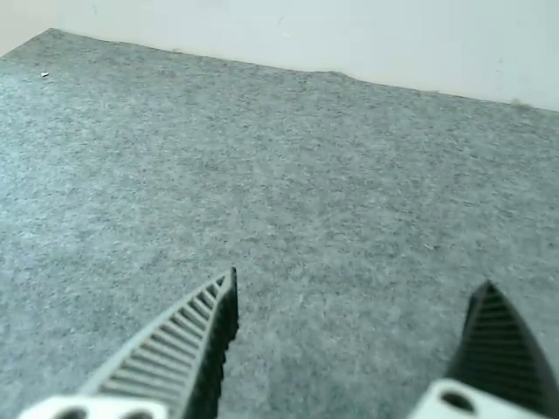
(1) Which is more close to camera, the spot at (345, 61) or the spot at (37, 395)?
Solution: spot at (37, 395)
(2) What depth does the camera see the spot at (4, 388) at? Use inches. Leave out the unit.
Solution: 7.6
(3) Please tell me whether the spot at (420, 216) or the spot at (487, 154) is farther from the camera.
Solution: spot at (487, 154)
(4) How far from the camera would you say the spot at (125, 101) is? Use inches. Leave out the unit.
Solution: 15.2
